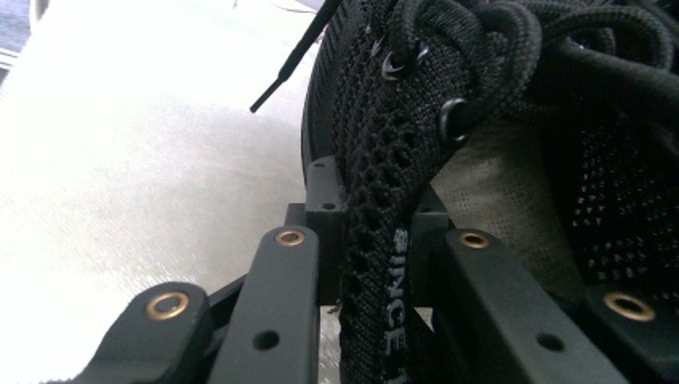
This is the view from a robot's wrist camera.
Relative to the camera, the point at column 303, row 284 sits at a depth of 2.5 in.
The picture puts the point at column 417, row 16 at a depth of 3.0 in.
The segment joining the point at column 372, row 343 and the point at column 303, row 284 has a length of 1.0 in.
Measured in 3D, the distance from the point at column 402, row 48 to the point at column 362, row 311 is 2.3 in.
